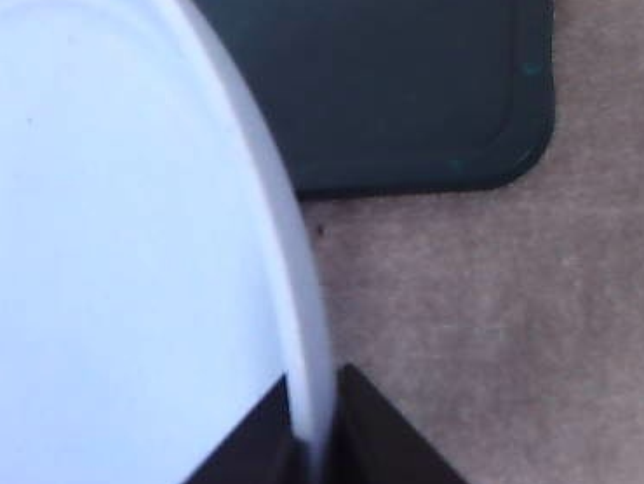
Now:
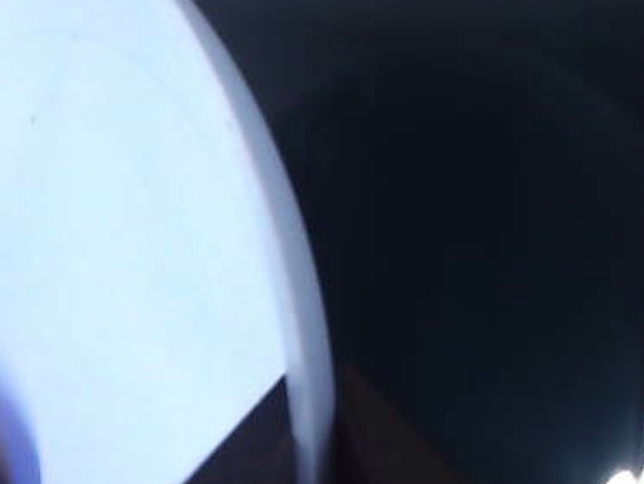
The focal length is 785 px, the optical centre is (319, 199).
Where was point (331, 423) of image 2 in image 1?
on the gripper
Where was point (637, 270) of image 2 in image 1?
[506, 19]
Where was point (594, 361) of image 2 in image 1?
[482, 75]
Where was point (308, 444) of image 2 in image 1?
moved
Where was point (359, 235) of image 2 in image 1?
[326, 46]
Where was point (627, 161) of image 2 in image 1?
out of view
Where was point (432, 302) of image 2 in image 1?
[377, 72]
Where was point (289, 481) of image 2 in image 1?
on the gripper
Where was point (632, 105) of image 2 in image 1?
out of view
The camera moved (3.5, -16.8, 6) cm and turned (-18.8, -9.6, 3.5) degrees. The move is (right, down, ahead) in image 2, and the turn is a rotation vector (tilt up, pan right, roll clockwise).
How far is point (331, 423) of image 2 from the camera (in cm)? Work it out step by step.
Same point in image 1: it moves with the camera, so can't triangulate
Depth: about 10.1 cm
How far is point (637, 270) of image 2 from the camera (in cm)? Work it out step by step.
Same point in image 1: (506, 19)
Lens distortion: small
Corrected for the turn = (506, 19) rotated by (18.8, 9.6, -3.5) degrees = (672, -328)
Disparity in y = -328 - 270 = -598 px
Pixels from centre = -328 - 199 = -527 px
Depth = (focal length * move down - pixels from centre * move ahead) / disparity = (785 * (-16.8) - (-527) * 6) / (-598) = (-13188 - (-3162)) / (-598) = -10026 / (-598) = 16.8 cm
